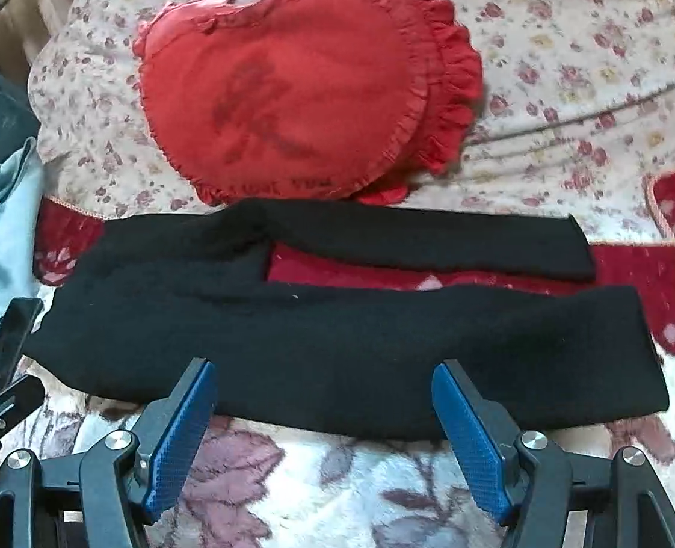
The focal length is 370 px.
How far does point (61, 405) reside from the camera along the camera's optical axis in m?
0.27

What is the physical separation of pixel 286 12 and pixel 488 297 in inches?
12.87

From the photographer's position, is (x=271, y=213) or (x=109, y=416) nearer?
(x=109, y=416)

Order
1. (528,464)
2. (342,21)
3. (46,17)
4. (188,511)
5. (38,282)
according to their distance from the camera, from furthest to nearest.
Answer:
1. (46,17)
2. (38,282)
3. (342,21)
4. (188,511)
5. (528,464)

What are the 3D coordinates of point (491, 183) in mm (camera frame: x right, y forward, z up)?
(200, 442, 116)

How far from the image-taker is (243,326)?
285 mm

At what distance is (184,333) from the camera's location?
0.29 metres

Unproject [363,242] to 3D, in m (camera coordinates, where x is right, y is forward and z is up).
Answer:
(0.023, 0.327, 0.027)

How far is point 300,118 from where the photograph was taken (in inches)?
14.53

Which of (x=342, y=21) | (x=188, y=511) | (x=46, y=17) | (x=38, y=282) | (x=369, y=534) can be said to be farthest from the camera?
(x=46, y=17)

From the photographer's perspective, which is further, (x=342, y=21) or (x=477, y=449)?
(x=342, y=21)

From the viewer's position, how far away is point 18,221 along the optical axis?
1.418 feet

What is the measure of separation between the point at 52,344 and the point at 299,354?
0.28 m

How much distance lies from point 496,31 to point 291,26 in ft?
0.89

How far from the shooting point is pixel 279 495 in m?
0.20

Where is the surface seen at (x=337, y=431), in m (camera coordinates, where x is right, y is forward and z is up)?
(0.001, 0.219, -0.099)

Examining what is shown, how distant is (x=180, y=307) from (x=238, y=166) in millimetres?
194

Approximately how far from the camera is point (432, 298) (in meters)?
0.27

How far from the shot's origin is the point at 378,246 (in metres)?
0.32

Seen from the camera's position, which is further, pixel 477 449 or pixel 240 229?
pixel 240 229

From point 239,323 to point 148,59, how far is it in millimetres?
370

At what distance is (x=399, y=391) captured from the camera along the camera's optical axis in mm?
224

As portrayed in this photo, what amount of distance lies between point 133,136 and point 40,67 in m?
0.45
